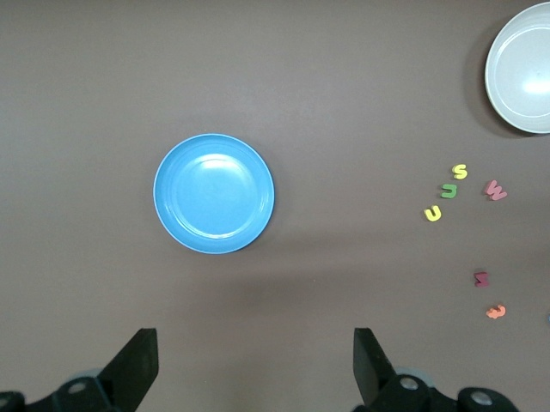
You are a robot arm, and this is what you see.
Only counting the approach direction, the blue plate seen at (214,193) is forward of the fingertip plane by 40.4 cm.
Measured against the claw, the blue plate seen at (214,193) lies left.
